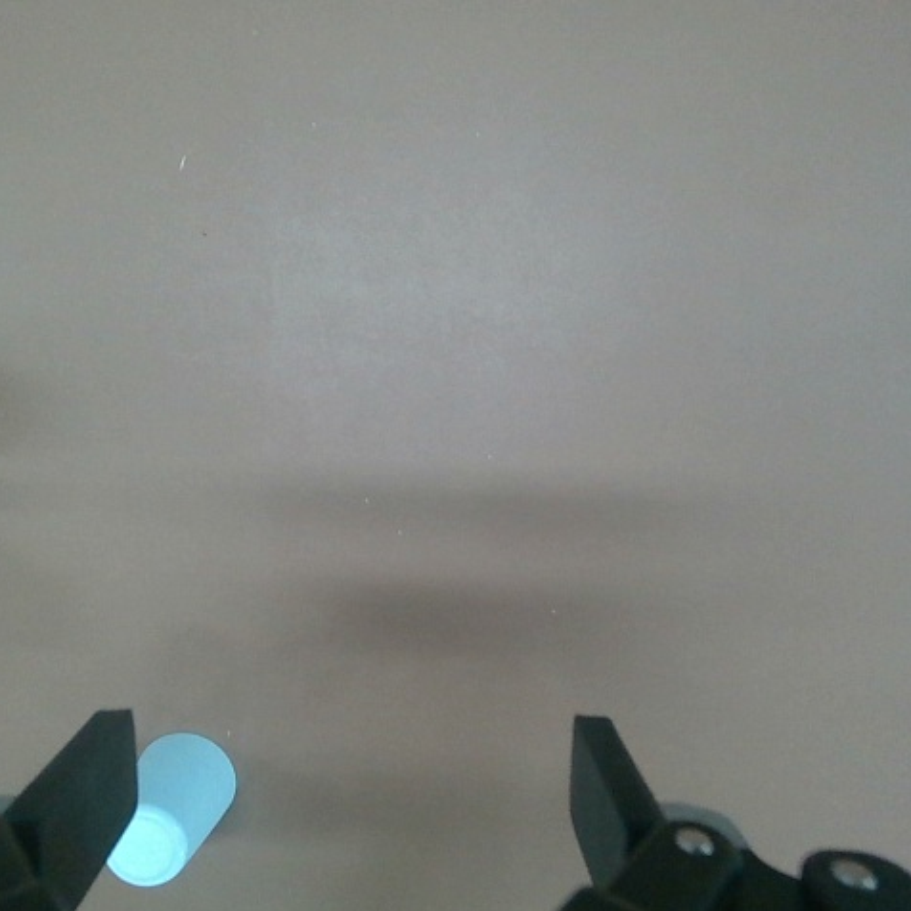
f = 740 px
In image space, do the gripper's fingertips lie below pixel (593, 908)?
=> no
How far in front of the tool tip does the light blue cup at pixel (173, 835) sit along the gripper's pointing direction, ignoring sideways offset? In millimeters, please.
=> 284
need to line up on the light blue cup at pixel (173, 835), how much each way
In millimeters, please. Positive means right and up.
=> (-138, -213)
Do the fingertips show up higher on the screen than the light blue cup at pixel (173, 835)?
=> yes
